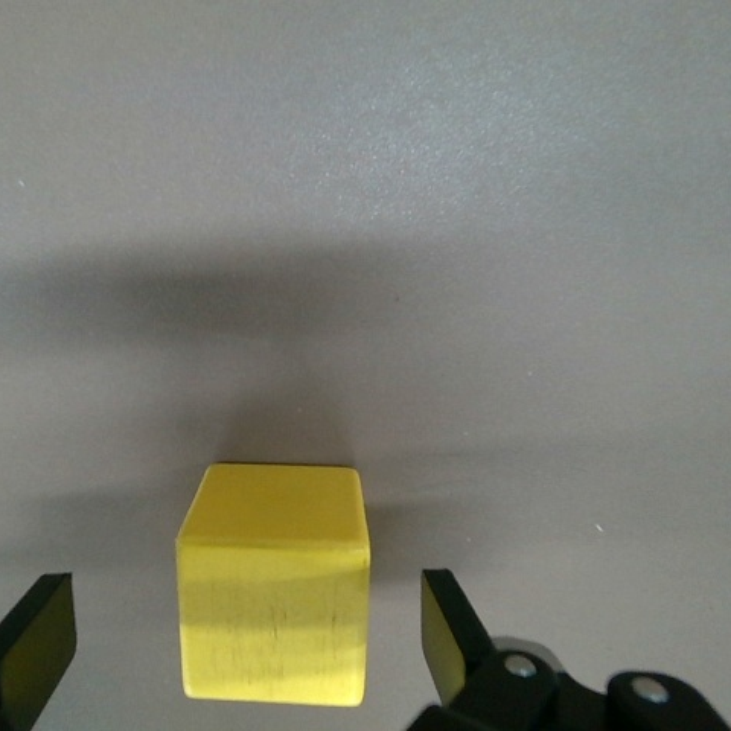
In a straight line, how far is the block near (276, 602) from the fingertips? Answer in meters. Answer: Around 0.016 meters to the block near (276, 602).
